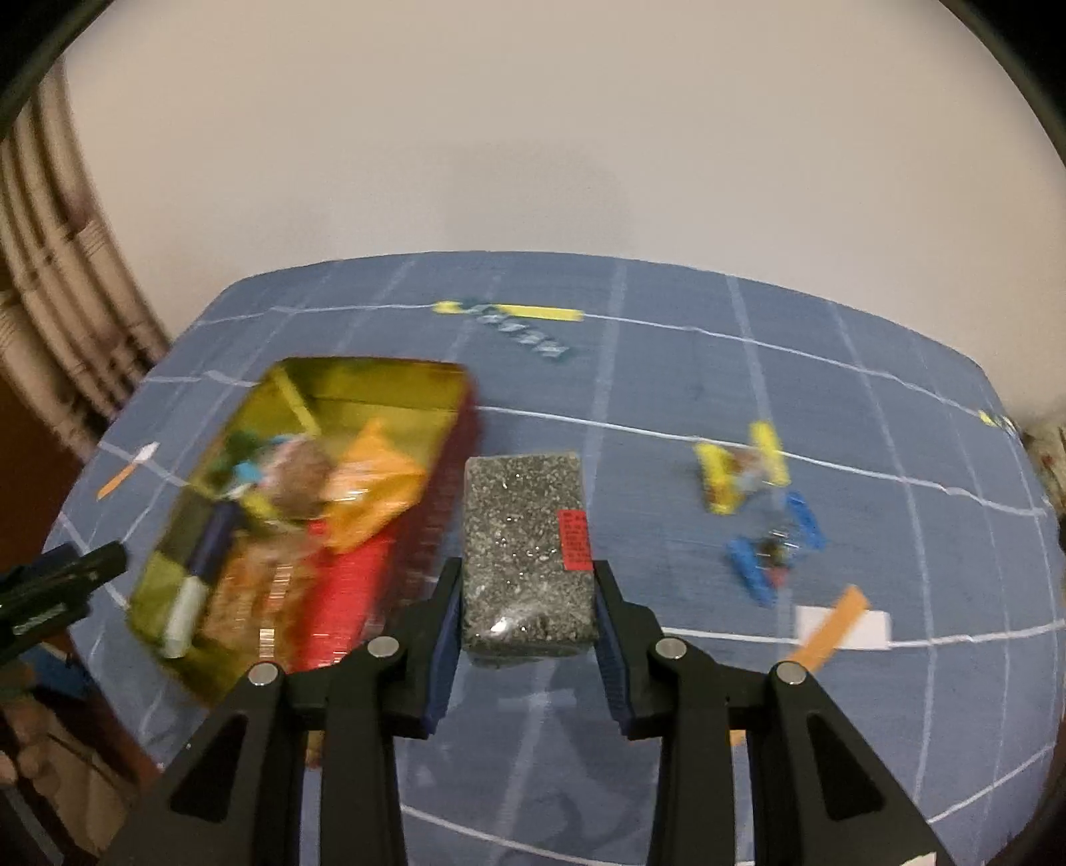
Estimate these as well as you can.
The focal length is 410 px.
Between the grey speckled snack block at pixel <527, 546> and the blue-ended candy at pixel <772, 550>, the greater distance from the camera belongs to the blue-ended candy.
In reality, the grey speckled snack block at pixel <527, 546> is 33 mm wide.
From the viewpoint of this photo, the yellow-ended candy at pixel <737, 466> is 211 mm away.
